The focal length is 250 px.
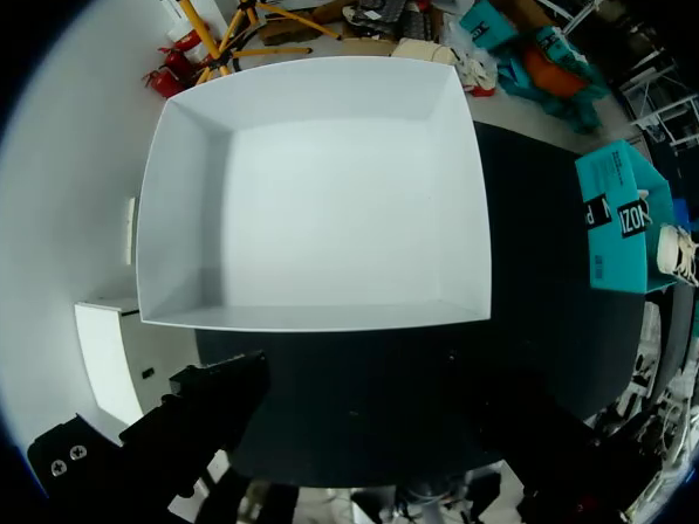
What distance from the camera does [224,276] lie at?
345mm

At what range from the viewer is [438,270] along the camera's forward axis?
341mm

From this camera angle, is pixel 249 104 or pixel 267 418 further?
pixel 267 418

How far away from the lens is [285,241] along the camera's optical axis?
34.4cm

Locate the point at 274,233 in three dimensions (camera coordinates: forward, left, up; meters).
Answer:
(0.345, 0.108, 0.042)

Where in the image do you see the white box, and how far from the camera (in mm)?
(313, 194), 345 mm

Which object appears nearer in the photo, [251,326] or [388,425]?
[251,326]

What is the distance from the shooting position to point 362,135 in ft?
1.134

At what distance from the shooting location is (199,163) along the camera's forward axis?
1.067ft

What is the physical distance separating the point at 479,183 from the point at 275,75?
0.866 ft

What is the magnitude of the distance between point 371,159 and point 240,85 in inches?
8.58

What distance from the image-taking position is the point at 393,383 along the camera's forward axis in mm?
338

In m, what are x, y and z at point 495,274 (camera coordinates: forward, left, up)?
(0.341, -0.230, -0.018)

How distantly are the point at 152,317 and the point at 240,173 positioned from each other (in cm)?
24.9

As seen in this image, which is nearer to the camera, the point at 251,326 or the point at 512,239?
the point at 251,326

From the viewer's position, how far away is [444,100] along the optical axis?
0.256 m

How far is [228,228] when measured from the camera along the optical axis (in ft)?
1.136

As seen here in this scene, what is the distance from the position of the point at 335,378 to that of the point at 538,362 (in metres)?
0.374
